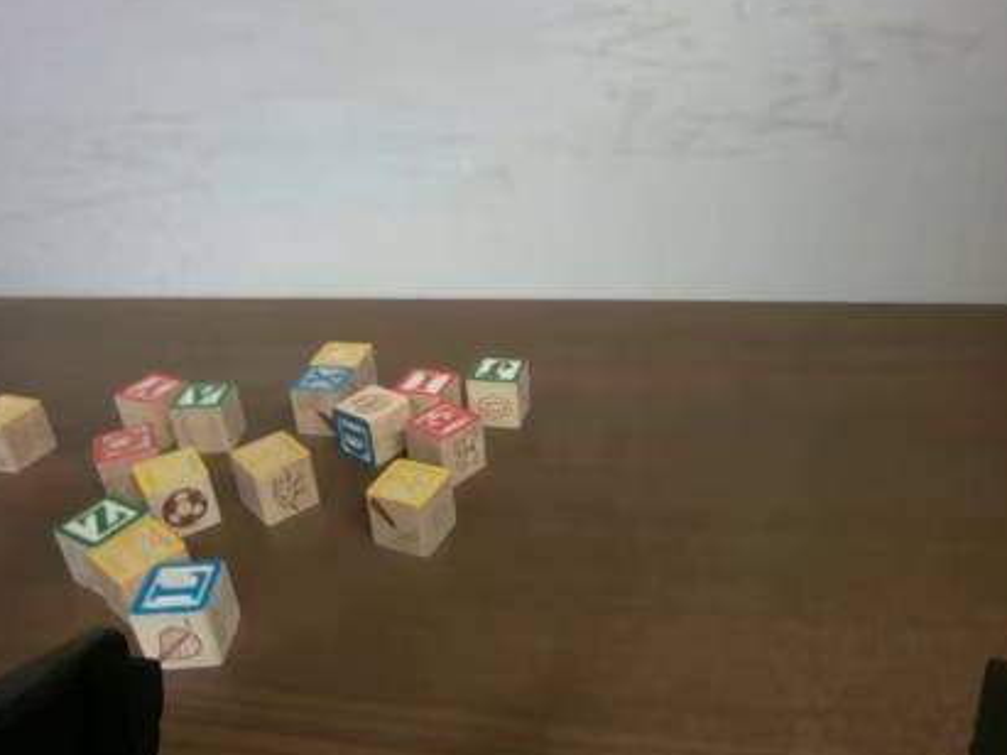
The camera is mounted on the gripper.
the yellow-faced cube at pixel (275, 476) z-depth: 15 in.
